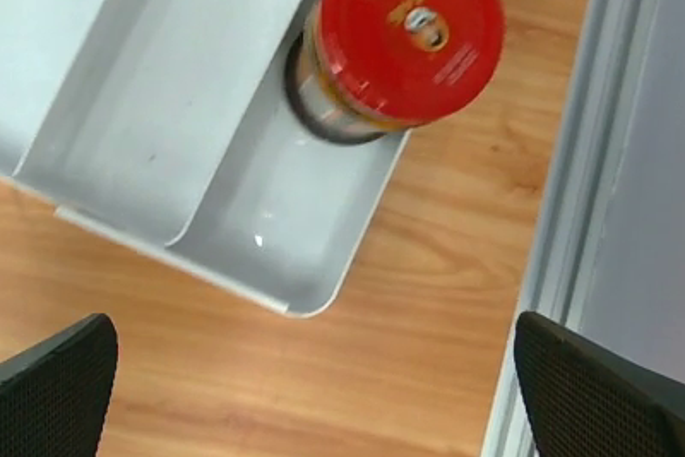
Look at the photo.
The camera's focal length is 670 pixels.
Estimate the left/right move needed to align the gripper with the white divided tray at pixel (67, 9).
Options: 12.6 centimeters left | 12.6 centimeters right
12.6 centimeters left
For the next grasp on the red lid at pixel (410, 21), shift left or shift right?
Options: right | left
right
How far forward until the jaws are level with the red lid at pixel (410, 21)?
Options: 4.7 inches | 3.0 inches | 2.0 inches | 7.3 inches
4.7 inches
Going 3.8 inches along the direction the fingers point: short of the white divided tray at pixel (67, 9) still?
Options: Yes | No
Yes
